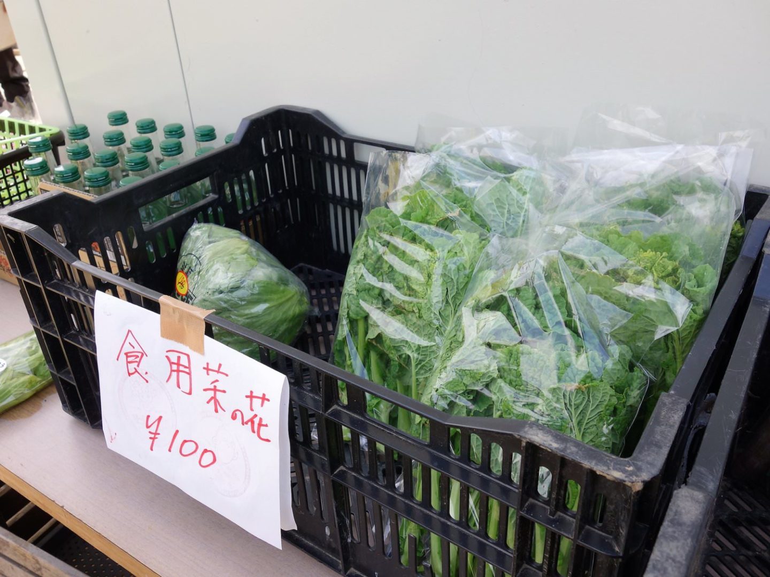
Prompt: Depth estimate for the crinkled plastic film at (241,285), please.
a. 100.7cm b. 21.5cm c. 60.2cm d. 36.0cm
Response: a

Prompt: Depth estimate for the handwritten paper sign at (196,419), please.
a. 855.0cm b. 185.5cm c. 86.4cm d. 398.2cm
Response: c

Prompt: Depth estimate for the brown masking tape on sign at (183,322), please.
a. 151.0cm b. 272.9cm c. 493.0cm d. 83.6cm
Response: d

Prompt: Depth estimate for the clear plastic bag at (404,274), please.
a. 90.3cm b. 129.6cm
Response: a

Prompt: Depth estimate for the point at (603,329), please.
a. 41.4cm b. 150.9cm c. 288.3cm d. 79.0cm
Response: d

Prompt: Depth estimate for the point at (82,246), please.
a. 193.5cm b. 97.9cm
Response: b

